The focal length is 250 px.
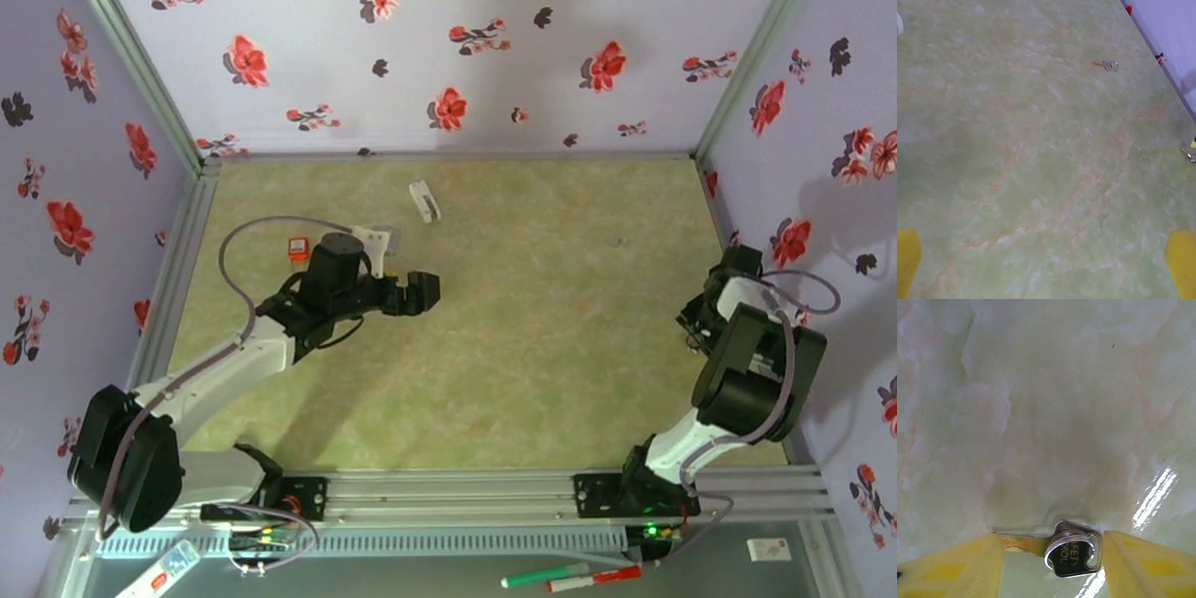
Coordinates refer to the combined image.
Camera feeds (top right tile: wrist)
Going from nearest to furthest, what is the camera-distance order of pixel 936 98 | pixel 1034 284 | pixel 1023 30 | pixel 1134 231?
pixel 1034 284 < pixel 936 98 < pixel 1134 231 < pixel 1023 30

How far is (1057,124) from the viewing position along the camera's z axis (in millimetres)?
372

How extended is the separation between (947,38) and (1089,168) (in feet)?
0.882

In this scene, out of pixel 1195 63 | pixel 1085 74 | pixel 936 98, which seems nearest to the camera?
pixel 936 98

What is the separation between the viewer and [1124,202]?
38.1 centimetres

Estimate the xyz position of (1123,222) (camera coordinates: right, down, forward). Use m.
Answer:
(0.111, 0.107, 0.363)

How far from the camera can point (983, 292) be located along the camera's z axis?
0.233 meters

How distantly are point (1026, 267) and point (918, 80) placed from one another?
24.5 cm

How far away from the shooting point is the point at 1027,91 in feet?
1.206

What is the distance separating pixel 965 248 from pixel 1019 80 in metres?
0.239

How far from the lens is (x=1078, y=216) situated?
32.7 cm

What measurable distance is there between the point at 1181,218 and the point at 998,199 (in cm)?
34.1

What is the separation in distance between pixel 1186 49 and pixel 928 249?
28.14 inches

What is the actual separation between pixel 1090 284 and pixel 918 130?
0.870ft

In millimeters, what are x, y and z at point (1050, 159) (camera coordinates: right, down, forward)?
(5, 13, 340)

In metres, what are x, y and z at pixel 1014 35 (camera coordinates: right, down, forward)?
(-0.052, -0.187, 0.403)

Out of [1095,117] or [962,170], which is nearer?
[962,170]

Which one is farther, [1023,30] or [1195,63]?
[1195,63]

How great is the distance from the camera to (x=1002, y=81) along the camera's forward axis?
1.146 ft

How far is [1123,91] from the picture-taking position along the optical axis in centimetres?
50.8

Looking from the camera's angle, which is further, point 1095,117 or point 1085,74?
point 1085,74

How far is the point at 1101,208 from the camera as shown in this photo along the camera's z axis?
1.154 ft

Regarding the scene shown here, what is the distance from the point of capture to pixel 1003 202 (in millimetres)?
281
